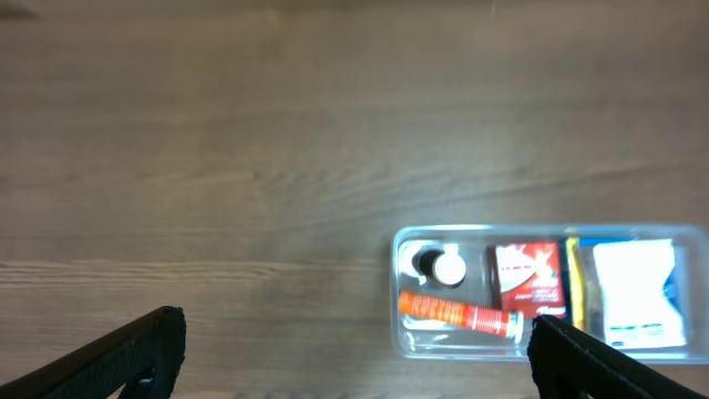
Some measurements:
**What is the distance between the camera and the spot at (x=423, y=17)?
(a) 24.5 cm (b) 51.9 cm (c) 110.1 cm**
b

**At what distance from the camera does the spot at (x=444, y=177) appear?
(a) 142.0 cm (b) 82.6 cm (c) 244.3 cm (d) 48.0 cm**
d

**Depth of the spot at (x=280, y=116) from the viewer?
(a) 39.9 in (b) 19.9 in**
b

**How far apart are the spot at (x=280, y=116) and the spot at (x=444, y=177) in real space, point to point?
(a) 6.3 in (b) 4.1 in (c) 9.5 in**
c

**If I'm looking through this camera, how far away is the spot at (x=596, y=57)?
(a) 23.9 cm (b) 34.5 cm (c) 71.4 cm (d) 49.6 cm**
d

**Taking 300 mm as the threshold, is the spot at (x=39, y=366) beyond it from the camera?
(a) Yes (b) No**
a

